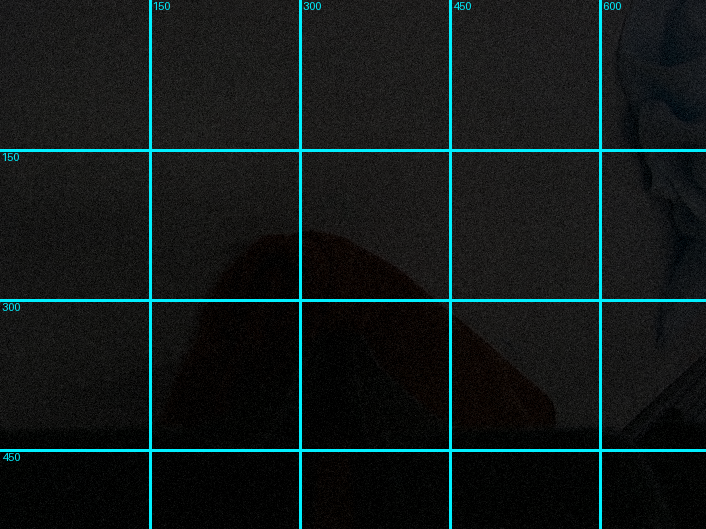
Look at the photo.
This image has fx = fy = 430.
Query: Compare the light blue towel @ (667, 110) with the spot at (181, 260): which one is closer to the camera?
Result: spot at (181, 260)
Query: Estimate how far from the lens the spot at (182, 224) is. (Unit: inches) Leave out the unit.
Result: 5.3
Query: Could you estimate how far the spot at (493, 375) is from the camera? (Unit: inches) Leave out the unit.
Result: 6.7
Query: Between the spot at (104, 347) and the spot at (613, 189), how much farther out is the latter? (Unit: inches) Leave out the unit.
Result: 7.7
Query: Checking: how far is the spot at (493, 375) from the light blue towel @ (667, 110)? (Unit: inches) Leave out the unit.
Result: 10.0
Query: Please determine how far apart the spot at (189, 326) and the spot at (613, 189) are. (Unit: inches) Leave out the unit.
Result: 12.4
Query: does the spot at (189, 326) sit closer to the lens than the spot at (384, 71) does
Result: Yes.
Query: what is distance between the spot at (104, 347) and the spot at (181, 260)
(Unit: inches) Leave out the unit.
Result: 1.3
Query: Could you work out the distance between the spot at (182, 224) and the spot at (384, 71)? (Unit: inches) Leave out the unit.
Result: 4.0
